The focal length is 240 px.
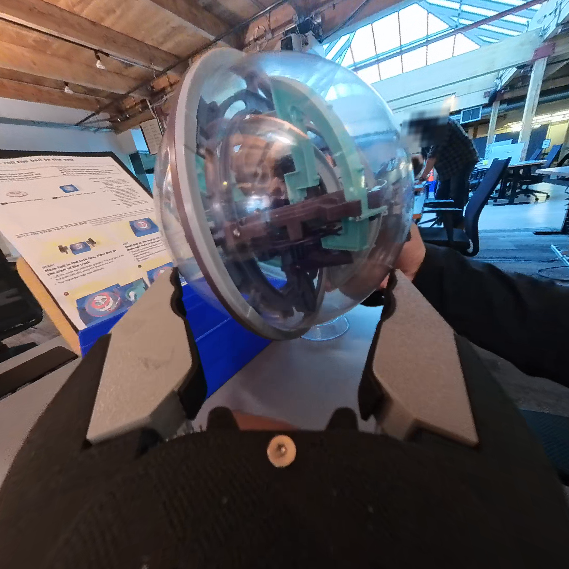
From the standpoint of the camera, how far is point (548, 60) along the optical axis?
4.810 metres

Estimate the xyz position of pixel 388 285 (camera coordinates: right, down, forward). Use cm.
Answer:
(5.2, 0.1, 12.0)

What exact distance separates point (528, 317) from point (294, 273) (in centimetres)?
30.1

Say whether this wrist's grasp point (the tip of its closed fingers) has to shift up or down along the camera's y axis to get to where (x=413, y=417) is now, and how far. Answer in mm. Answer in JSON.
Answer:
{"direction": "down", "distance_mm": 48}

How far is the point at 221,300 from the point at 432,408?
7.6cm

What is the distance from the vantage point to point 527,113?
4.986 metres

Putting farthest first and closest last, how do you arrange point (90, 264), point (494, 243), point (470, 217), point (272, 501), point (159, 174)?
point (494, 243), point (470, 217), point (90, 264), point (159, 174), point (272, 501)

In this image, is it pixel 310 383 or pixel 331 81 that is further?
pixel 310 383

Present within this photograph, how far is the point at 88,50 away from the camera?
3833 mm

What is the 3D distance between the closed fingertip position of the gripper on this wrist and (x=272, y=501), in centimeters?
12.2

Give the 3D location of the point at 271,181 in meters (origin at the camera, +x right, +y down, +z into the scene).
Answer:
(-0.005, -0.040, 0.094)

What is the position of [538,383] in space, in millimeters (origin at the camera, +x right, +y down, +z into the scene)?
(1207, 472, 1134)

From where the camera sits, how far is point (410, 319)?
90 mm

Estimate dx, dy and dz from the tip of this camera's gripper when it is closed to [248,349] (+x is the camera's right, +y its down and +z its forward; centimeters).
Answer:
(-5.9, 12.3, 24.3)

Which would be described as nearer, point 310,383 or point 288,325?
point 288,325

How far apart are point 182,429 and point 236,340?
0.302 meters

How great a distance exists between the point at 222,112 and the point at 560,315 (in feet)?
1.177

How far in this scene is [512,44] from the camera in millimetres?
4687

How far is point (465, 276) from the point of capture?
26.8cm

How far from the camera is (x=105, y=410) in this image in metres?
0.061

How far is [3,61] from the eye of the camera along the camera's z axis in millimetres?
3445

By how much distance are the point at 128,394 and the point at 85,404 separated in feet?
0.033

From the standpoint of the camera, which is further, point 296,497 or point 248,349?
point 248,349

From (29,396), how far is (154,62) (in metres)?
5.686

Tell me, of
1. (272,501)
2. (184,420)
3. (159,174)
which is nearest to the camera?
(272,501)

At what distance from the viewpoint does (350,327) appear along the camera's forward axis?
1.497 feet

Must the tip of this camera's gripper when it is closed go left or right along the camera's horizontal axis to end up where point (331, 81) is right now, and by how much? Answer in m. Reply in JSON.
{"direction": "right", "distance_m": 0.020}
